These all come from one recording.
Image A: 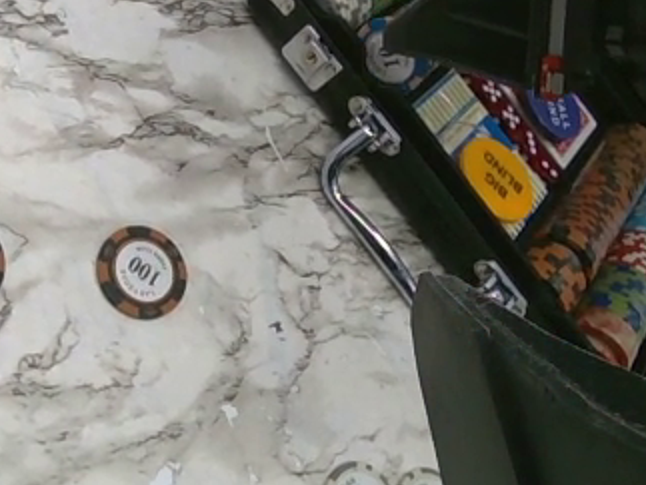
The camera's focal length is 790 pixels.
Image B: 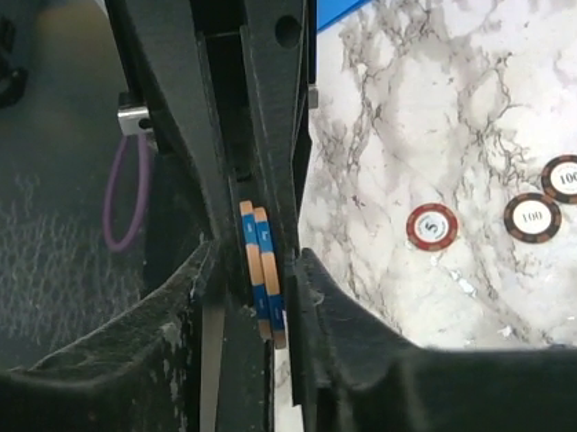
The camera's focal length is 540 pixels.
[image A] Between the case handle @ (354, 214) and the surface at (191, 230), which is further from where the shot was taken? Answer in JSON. {"estimate": "case handle @ (354, 214)"}
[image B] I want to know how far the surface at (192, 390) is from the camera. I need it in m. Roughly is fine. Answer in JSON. {"estimate_m": 0.10}
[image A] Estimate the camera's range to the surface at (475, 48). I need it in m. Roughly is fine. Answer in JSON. {"estimate_m": 0.35}
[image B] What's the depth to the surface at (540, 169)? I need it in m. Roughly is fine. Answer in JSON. {"estimate_m": 0.42}
